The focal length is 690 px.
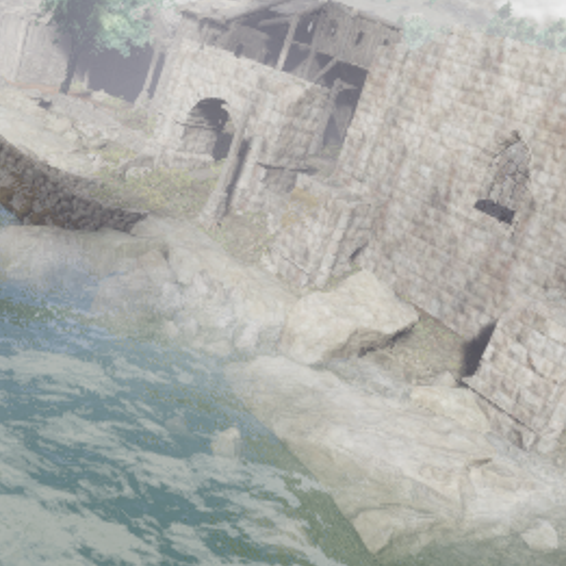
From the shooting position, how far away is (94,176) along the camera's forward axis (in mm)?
29965

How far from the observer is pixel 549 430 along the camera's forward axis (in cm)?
2046

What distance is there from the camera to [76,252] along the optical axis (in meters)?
24.2

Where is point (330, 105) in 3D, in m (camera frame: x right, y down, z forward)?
(2.78, -10.89, 41.44)

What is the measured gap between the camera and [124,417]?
18.0 meters

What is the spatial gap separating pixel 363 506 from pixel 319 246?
35.4 feet

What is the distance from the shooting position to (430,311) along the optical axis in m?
25.7

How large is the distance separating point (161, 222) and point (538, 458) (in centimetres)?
1521

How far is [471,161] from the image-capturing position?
2444 cm

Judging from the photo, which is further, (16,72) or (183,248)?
(16,72)

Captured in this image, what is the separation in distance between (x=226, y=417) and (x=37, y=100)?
95.2 feet

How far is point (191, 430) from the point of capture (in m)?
18.3

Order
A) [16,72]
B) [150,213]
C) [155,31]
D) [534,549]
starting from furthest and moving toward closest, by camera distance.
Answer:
[155,31] → [16,72] → [150,213] → [534,549]

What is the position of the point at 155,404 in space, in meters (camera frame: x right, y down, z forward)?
(-3.46, 3.06, 18.78)

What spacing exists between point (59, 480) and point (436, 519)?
841 centimetres

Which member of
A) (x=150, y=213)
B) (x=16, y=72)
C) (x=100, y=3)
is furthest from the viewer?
(x=16, y=72)

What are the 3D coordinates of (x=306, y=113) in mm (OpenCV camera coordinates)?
(984, -7563, 30176)

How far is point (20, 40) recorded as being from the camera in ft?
162

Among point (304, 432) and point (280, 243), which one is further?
point (280, 243)

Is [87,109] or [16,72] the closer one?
[87,109]

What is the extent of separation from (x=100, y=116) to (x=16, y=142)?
9.69 metres

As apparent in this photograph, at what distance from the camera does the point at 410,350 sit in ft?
78.0

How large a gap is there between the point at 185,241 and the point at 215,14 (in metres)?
20.5
